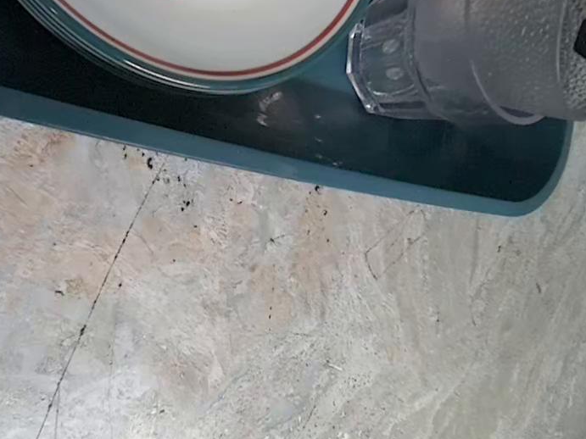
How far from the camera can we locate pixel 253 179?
0.980 ft

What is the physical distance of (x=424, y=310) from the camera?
1.248ft

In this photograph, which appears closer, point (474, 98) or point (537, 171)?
point (474, 98)

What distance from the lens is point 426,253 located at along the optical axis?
379 millimetres

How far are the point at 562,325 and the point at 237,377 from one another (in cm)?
30.4

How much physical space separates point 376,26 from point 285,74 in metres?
0.09

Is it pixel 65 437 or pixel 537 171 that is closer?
pixel 65 437

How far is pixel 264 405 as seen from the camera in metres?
0.31

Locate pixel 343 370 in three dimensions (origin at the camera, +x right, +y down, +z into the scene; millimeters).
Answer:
(30, 85, 343)

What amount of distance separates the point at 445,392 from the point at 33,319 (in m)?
0.28

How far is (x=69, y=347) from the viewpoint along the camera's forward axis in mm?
249

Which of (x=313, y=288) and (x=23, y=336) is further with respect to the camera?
(x=313, y=288)

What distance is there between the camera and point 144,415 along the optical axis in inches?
10.67

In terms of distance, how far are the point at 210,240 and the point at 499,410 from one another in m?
0.28

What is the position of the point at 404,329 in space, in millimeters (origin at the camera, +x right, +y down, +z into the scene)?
(71, 66, 371)

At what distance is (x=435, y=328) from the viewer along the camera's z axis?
15.28 inches

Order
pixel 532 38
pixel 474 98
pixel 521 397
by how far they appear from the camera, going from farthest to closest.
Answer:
pixel 521 397 → pixel 474 98 → pixel 532 38

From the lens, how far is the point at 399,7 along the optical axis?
0.30 m

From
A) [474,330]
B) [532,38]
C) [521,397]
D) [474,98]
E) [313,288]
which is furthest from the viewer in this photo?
[521,397]

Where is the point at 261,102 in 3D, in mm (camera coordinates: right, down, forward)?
(-17, -56, 294)

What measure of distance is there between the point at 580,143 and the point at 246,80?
34.8 cm

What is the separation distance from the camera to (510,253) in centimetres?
43.1

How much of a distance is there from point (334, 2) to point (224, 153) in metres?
0.10
